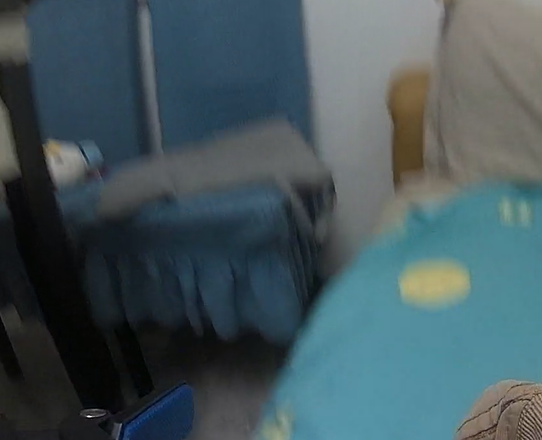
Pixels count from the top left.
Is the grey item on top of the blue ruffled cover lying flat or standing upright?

It is lying flat.

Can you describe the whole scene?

The blurry photo shows an indoor space with a large teal cloth with yellow markings on the right. On the left is a piece of furniture covered in blue ruffled fabric, with a grey item lying on top and blue panels behind it. A dark upright post stands at the left edge, and a blue object is near the bottom.

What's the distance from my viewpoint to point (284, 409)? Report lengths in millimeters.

311

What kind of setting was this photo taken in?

It was taken indoors, in a room with a pale wall and cloth-covered furniture.

